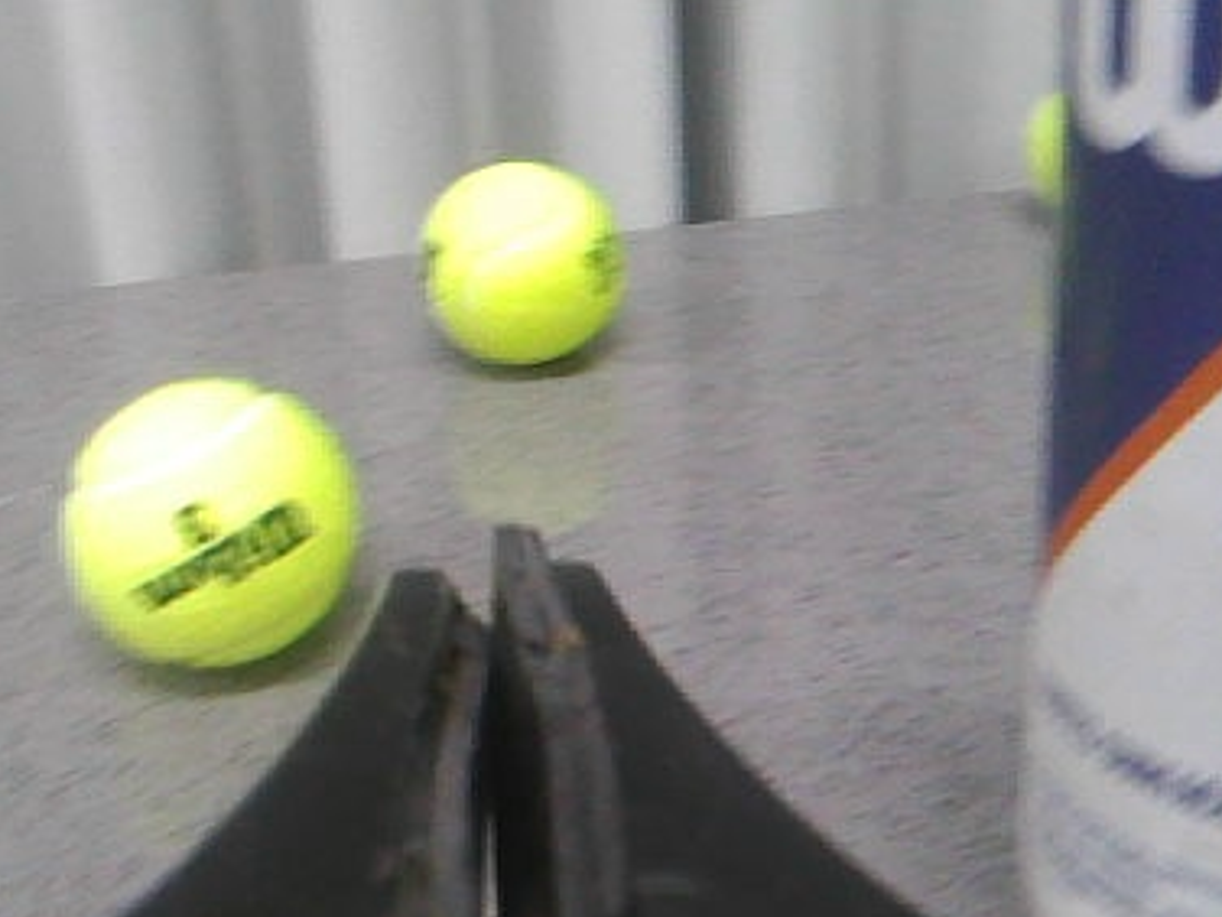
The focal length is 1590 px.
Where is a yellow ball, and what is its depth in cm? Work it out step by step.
Position in the image: (209, 508)
Edge pixels: (63, 521), (355, 521)
Apparent size = 355 - 63 = 292 px
Physical size ≈ 6.7 cm
Depth = focal length * physical size / apparent size = 1590 * 6.7 / 292 = 36.5 cm
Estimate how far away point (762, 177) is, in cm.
68.0
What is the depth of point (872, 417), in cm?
49.0
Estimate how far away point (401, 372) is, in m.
0.548
